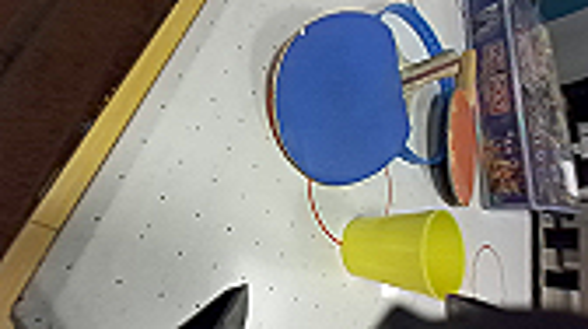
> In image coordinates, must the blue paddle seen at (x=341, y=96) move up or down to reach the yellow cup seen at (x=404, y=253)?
Down.
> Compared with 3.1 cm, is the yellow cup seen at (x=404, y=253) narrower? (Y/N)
N.
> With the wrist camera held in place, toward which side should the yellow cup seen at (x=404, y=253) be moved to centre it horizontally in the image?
Left.
